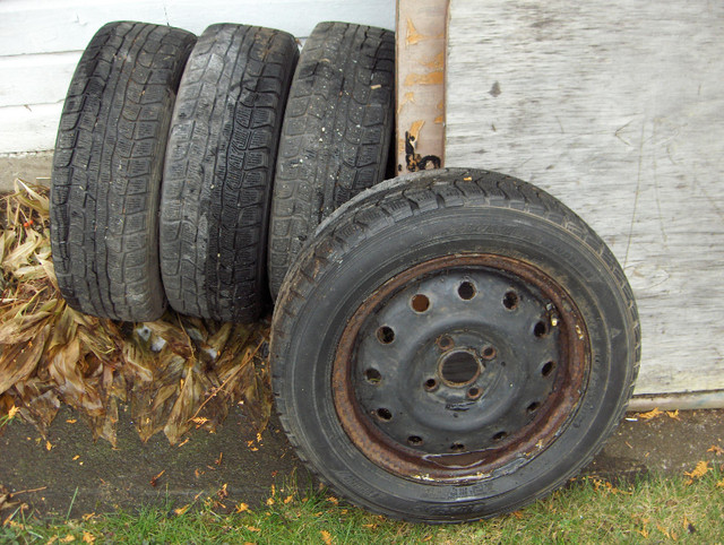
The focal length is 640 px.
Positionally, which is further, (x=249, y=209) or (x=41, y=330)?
(x=41, y=330)

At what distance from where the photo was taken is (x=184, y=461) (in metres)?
2.80

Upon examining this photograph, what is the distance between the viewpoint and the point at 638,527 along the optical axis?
8.25 ft

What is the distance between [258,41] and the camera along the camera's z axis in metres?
2.76

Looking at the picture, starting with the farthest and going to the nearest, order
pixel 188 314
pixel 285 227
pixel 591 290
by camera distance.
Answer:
pixel 188 314
pixel 285 227
pixel 591 290

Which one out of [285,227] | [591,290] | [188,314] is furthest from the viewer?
[188,314]

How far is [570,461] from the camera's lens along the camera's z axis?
2330mm

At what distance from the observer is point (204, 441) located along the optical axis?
2.88 meters

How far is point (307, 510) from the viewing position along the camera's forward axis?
2.56 m

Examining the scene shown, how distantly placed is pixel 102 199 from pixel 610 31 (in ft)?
6.80

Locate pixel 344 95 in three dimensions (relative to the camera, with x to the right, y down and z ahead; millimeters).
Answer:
(-71, -715, 2564)

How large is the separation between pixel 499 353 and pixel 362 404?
0.52 meters

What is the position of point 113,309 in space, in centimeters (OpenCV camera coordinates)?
(-113, 17, 288)

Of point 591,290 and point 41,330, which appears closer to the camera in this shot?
point 591,290

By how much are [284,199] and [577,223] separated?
111 cm

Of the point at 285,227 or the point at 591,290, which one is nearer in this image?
the point at 591,290

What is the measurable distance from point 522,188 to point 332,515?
4.85ft

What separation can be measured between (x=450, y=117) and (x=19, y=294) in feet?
8.49

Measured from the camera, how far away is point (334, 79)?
2.59 meters

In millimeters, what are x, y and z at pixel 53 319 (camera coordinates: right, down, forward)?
(-1601, 244, 3299)

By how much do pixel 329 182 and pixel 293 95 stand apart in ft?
1.31

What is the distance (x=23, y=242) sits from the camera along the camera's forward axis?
371 centimetres

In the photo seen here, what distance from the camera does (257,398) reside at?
3029 millimetres
